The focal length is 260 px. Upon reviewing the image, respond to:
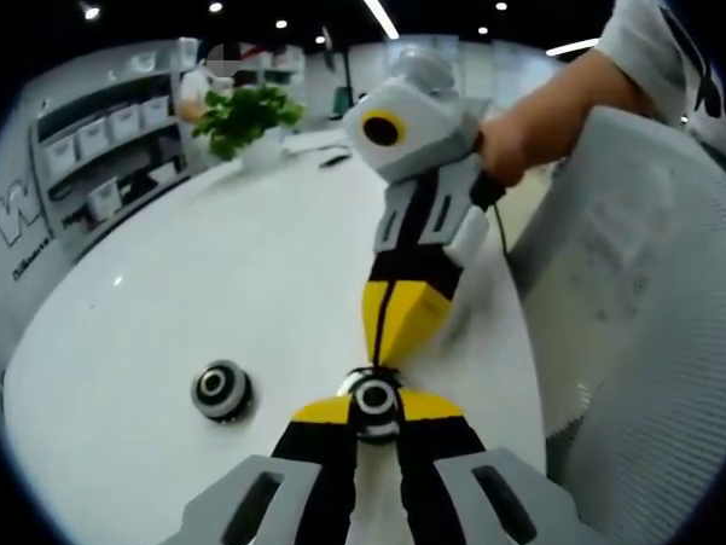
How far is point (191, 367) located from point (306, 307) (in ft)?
0.37

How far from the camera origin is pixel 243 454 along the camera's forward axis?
0.11 m

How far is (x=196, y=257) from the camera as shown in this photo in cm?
30.7

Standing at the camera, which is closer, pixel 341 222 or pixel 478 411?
pixel 478 411

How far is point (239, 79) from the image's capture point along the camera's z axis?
2.38 metres

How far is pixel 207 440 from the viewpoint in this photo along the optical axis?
115mm

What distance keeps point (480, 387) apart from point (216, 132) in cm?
83.4

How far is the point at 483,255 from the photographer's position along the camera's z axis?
24.1 centimetres

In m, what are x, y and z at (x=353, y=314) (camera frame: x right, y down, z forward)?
(-0.008, 0.033, 0.197)

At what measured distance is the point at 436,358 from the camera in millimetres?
157

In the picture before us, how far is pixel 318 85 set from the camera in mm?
3972

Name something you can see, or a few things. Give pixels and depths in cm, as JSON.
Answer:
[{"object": "wheel", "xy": [375, 398], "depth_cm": 12.5}]

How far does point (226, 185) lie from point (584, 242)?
2.653ft

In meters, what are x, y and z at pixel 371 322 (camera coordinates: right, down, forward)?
(0.005, 0.028, 0.143)

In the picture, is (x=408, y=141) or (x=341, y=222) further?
(x=341, y=222)

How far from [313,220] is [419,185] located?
0.21 m

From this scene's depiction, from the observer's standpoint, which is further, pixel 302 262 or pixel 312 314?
pixel 302 262

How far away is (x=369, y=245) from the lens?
27.5 centimetres
